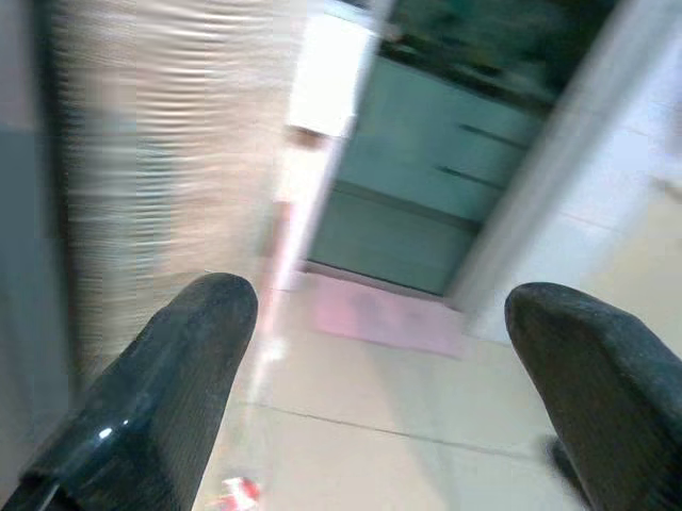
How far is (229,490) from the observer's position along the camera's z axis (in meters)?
0.855

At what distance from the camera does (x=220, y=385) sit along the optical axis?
0.080 metres

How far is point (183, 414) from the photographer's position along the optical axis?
2.55 inches

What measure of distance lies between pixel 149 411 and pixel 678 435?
0.225 ft

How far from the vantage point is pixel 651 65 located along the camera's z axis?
3.054ft

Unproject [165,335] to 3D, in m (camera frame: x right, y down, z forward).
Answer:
(-0.028, 0.012, 0.068)

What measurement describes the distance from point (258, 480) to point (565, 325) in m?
0.949

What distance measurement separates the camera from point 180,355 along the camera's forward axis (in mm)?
65

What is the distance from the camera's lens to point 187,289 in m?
0.090

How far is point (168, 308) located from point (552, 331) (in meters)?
0.072

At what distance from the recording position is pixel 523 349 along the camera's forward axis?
94 mm

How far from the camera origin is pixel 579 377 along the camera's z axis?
0.073m

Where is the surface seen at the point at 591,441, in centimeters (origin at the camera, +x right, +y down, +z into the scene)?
(4.1, 3.0, 7.0)

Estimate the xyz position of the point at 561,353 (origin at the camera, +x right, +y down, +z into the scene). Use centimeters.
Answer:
(4.1, 1.8, 7.9)

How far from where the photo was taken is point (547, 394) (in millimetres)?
85

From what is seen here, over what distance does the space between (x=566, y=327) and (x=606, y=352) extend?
0.011 meters

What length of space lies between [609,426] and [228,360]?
0.067 metres
